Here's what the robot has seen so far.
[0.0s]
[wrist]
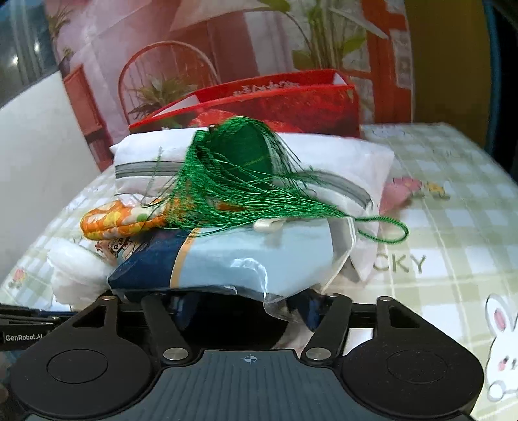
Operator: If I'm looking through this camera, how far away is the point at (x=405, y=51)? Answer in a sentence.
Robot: It's 0.376m away.
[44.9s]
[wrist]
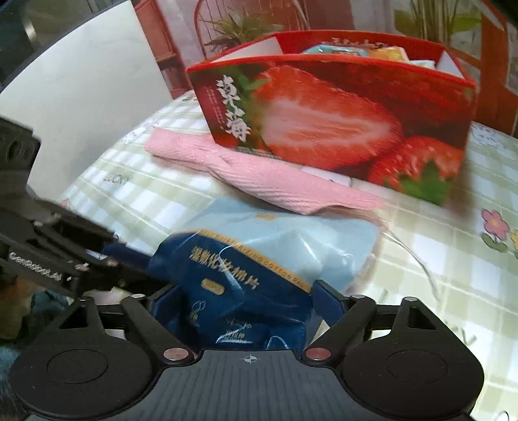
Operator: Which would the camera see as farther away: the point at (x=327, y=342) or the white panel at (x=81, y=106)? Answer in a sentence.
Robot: The white panel at (x=81, y=106) is deeper.
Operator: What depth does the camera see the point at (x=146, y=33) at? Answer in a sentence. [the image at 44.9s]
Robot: I'd say 0.736m.
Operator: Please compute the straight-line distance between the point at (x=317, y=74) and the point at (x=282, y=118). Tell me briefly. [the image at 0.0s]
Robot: approx 0.242m
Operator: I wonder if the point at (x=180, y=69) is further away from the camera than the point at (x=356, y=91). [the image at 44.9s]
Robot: Yes
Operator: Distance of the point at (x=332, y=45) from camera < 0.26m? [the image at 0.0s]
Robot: No
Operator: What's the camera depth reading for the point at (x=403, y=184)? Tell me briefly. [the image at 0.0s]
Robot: Close to 0.279m.
